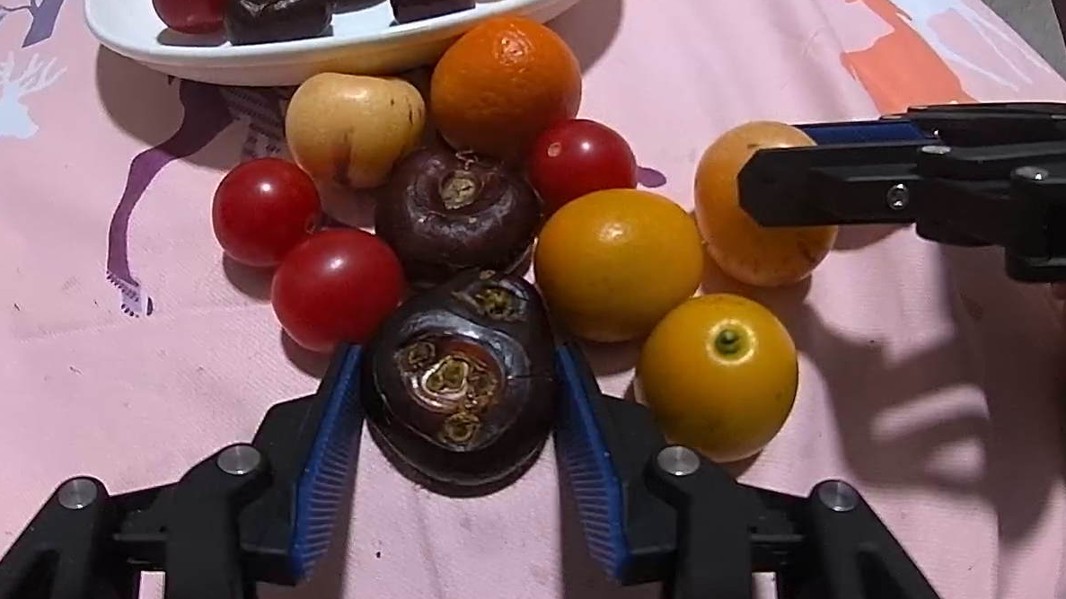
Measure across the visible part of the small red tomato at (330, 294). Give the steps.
Real size ≈ 3.0 cm
Edge pixels: (289, 336), (383, 242)
Apparent size = sqrt((383 - 289)^2 + (336 - 242)^2) = 133 px
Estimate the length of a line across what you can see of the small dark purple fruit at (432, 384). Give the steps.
Real size ≈ 3.9 cm
Edge pixels: (364, 388), (555, 378)
Apparent size = sqrt((555 - 364)^2 + (388 - 378)^2) = 191 px
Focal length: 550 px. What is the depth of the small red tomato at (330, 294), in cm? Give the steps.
Distance from the camera = focal length * real size / apparent size = 550 * 3.0 / 133 = 12.4 cm
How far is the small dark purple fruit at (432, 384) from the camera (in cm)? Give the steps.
Distance from the camera = focal length * real size / apparent size = 550 * 3.9 / 191 = 11.2 cm
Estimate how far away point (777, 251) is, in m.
0.121
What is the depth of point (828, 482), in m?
0.064
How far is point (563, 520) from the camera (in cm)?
10.4
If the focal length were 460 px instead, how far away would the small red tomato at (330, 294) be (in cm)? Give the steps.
Distance from the camera = focal length * real size / apparent size = 460 * 3.0 / 133 = 10.4 cm
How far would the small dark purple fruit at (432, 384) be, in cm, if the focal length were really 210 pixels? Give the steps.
Distance from the camera = focal length * real size / apparent size = 210 * 3.9 / 191 = 4.3 cm
